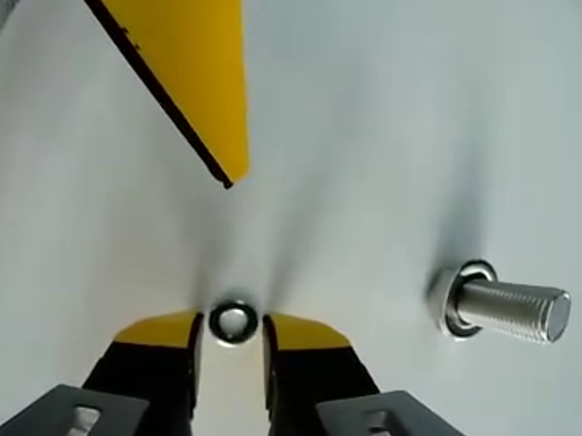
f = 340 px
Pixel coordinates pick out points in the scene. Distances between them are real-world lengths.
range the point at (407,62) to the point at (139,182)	136 mm
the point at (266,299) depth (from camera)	129 mm
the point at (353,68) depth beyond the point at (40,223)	29 mm
